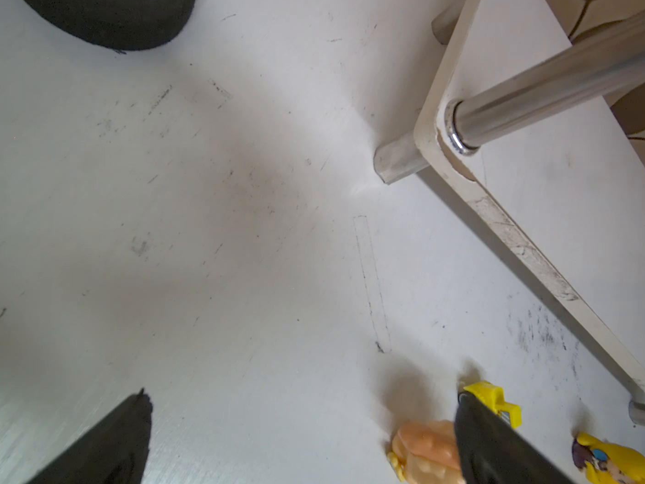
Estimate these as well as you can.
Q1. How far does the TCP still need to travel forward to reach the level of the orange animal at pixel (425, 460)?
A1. 36 millimeters

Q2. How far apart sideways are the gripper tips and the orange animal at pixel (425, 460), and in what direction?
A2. Right by 67 millimeters

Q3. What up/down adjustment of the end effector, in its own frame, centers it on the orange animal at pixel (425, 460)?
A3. Down by 90 millimeters

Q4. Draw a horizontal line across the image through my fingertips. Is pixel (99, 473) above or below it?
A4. Below

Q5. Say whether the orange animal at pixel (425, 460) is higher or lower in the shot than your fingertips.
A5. Lower

